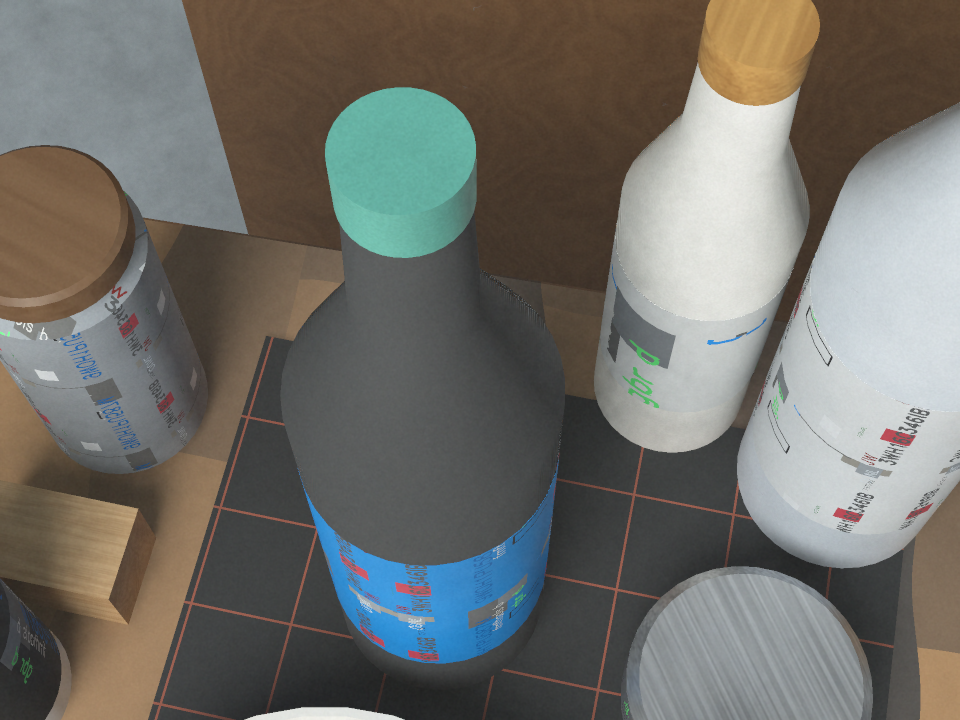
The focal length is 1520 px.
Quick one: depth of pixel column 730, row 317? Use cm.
That's 49.3 centimetres.
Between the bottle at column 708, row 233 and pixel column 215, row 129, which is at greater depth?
That's pixel column 215, row 129.
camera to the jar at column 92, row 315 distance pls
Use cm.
Close to 48.4 centimetres.
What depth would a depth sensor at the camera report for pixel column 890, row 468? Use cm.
About 48.4 centimetres from the camera.
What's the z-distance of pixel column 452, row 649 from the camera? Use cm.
50.7 centimetres or so.
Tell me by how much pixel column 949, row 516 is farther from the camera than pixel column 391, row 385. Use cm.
Pixel column 949, row 516 is 22.8 centimetres farther back.
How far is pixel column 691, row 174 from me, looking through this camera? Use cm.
That's 44.8 centimetres.
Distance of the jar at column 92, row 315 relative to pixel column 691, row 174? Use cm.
About 19.3 centimetres, straight-line.
